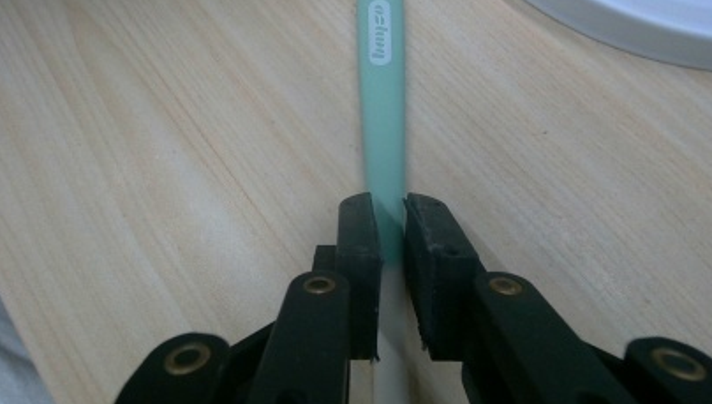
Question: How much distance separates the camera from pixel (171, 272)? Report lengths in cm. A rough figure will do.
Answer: 11 centimetres

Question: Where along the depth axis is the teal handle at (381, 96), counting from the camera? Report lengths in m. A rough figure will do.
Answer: 0.12 metres

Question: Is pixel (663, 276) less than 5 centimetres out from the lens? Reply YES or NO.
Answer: NO

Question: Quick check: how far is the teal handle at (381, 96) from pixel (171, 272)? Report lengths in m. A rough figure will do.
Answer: 0.08 metres

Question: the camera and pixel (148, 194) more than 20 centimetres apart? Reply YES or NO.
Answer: NO

